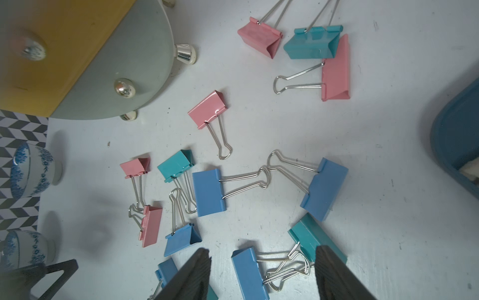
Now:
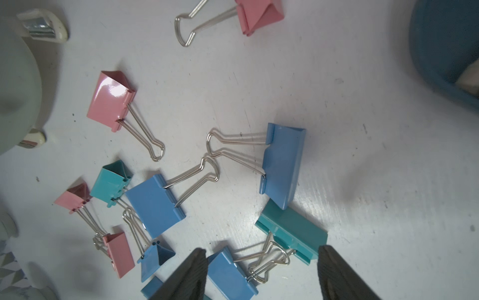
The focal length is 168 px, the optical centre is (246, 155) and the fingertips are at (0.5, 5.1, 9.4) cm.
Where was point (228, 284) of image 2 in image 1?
[247, 283]
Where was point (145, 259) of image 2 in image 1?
[174, 237]
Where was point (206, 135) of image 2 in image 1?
[269, 152]
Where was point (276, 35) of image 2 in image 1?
[342, 107]
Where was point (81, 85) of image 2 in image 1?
[188, 92]
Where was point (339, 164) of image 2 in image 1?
[368, 203]
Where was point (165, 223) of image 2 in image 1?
[210, 208]
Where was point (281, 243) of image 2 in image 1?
[306, 255]
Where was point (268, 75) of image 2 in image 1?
[329, 128]
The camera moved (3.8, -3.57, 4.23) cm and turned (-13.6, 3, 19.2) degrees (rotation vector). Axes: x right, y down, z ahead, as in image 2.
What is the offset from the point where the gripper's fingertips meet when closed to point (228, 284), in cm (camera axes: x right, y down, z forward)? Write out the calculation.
Same point in image 1: (247, 283)
Lens distortion: small
With the camera's turn undone = (247, 283) rotated by (13.6, -3, -19.2) degrees = (269, 224)
Disparity in y = 224 - 284 = -60 px
Pixels from centre = 224 - 155 = 69 px
Depth = (focal length * move down - pixels from centre * move ahead) / disparity = (168 * (-3.57) - 69 * 4.23) / (-60) = (-599.76 - 291.87) / (-60) = -891.63 / (-60) = 14.9 cm
Right of the camera: about -1.6 cm
Down from the camera: about 10.7 cm
From the fingertips = (right, down, depth) - fingertips = (-1.6, 10.7, 14.9) - (0.5, 5.1, 9.4) = (-2.1, 5.6, 5.5) cm
Would closing now pinch that exact spot? no
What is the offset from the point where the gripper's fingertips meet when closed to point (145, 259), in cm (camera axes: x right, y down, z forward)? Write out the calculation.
Same point in image 1: (174, 237)
Lens distortion: small
With the camera's turn undone = (174, 237) rotated by (13.6, -3, -19.2) degrees = (193, 212)
Disparity in x = 193 - 145 = 48 px
Pixels from centre = 193 - 246 = -53 px
Depth = (focal length * move right - pixels from centre * move ahead) / disparity = (168 * 3.8 - (-53) * 4.23) / 48 = (638.4 - (-224.19)) / 48 = 862.59 / 48 = 18.0 cm
Right of the camera: about -11.0 cm
Down from the camera: about 10.5 cm
From the fingertips = (right, down, depth) - fingertips = (-11.0, 10.5, 18.0) - (0.5, 5.1, 9.4) = (-11.5, 5.4, 8.6) cm
Would closing now pinch that exact spot? no
